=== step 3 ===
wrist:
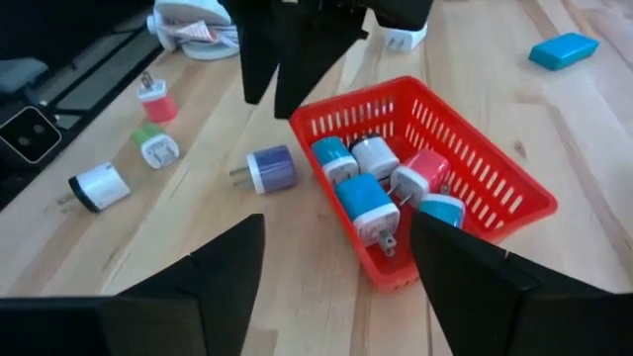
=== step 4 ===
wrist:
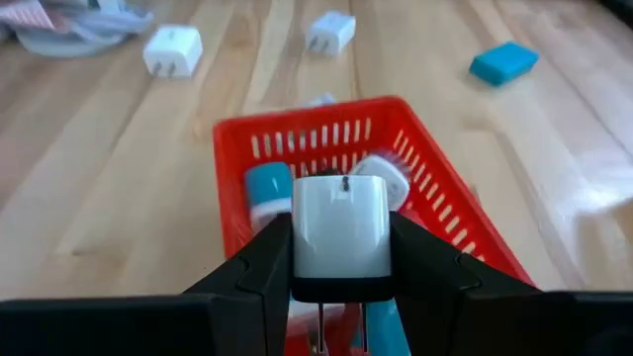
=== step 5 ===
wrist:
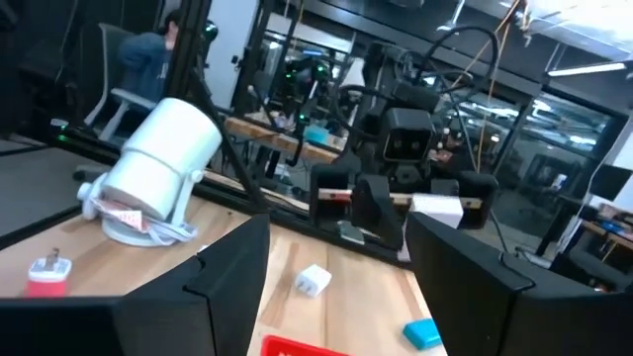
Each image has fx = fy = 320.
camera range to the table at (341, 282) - 53.1 cm
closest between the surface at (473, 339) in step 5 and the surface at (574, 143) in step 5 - the surface at (473, 339) in step 5
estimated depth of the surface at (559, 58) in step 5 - 385.9 cm
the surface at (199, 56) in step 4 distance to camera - 30.8 cm
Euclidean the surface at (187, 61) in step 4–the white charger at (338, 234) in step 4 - 25.8 cm
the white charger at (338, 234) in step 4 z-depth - 8.9 cm
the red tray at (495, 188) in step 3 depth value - 20.3 cm
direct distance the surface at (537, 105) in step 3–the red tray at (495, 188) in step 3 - 17.3 cm
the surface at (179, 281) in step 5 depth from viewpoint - 6.4 cm
